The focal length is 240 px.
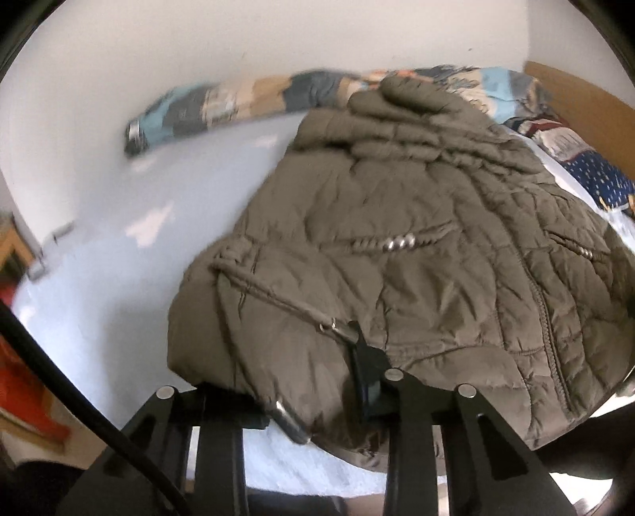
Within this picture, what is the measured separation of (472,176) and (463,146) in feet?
0.15

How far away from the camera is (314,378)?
0.08 meters

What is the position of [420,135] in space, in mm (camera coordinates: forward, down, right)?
(276, -176, 142)

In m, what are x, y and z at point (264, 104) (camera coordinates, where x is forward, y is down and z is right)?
(0.639, -0.507, -0.161)

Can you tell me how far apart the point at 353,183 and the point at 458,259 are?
0.14 m

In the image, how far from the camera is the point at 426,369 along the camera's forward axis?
125 mm

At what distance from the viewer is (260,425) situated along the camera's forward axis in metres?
0.07

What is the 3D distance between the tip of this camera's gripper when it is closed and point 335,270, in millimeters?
58

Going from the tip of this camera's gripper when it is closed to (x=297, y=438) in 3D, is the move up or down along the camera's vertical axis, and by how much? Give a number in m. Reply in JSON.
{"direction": "down", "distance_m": 0.030}

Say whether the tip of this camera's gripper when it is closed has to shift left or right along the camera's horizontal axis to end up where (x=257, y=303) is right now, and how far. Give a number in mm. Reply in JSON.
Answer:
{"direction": "left", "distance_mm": 26}

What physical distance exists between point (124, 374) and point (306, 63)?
129.2cm

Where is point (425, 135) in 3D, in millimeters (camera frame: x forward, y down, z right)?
(275, -176, 149)

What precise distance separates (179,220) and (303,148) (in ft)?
0.67

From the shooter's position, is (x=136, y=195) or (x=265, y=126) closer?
(x=136, y=195)

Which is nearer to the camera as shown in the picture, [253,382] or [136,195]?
[253,382]

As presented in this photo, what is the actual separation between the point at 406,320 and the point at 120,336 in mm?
263

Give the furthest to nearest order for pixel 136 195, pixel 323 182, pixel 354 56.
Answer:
pixel 354 56 > pixel 136 195 > pixel 323 182

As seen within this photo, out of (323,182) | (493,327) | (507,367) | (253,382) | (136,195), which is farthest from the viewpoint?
(136,195)

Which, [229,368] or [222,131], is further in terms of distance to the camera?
[222,131]

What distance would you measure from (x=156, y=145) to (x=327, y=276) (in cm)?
88.9

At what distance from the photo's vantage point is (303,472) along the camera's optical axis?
0.12 m

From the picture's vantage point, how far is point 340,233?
20.1 centimetres

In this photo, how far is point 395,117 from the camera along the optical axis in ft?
0.97

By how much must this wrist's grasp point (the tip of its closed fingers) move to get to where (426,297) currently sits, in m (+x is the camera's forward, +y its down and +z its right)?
(0.027, -0.012, 0.077)

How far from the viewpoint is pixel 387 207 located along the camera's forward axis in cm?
21.7

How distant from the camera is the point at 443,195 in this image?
0.23m

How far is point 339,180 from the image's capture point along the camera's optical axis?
259 millimetres
